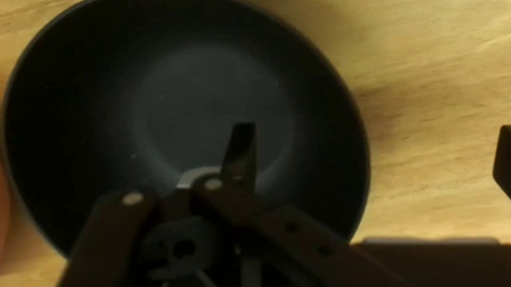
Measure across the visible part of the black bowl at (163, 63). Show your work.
True span ≈ 16.6 cm
Edges: (2, 127), (354, 104)
Apparent span = √((354 - 2)² + (127 - 104)²) = 353 px
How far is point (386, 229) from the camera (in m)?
0.291
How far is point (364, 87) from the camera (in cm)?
25.8
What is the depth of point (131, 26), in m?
0.230
